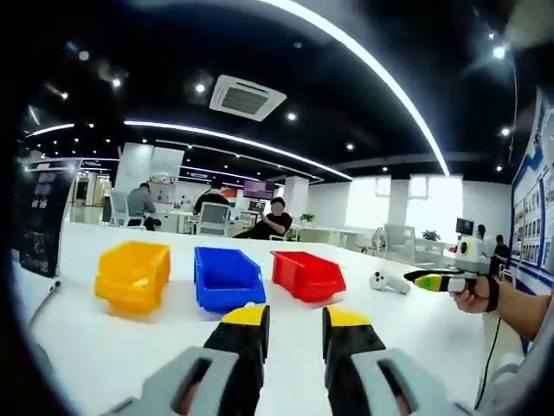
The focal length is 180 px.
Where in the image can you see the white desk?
(112, 355)

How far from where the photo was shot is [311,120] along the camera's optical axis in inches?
115.68

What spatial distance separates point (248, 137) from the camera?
12.429ft

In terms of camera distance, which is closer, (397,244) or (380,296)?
(380,296)

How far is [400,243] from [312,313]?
1.615 metres

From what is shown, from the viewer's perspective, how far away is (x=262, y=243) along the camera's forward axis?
3.515 feet

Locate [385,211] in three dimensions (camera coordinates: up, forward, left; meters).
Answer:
(0.360, 4.757, -2.750)

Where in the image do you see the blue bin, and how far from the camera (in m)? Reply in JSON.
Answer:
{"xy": [229, 277], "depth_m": 0.402}

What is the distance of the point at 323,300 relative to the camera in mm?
381

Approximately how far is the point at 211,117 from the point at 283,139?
5.615ft

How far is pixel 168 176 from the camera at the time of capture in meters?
3.147

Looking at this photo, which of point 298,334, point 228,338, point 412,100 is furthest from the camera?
point 412,100

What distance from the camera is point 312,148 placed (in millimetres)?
4191

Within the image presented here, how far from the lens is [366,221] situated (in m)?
5.154

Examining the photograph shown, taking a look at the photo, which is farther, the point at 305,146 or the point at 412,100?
the point at 305,146

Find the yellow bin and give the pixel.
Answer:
(134, 276)

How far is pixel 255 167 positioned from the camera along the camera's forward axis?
556.3 centimetres

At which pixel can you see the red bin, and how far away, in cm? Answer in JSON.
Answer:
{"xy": [307, 276], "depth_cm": 36.3}

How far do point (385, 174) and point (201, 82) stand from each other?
520.3cm

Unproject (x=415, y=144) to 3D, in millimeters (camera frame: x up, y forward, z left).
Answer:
(1656, 2898, -2610)

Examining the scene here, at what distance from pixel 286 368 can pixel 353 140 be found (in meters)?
4.045
